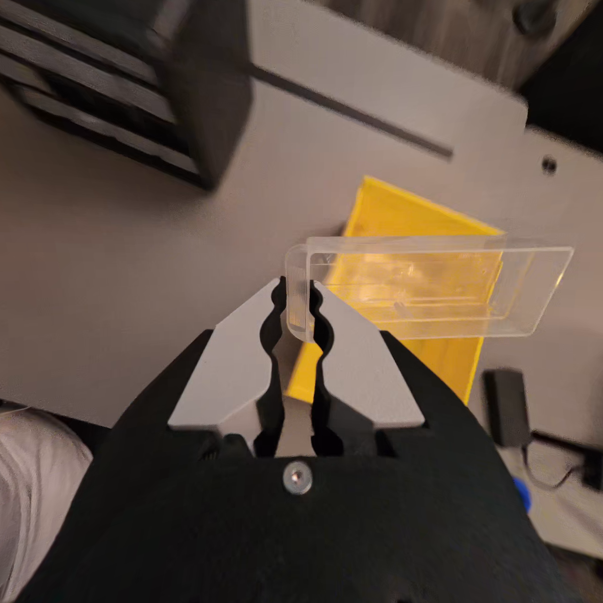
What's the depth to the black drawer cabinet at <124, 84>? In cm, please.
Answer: 24.0 cm
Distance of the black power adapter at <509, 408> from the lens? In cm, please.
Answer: 43.4 cm
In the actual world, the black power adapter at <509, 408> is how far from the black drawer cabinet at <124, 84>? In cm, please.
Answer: 68.0 cm
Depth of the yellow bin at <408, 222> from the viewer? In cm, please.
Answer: 36.4 cm
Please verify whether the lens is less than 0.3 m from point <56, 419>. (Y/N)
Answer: N
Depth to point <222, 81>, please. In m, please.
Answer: 0.283 m
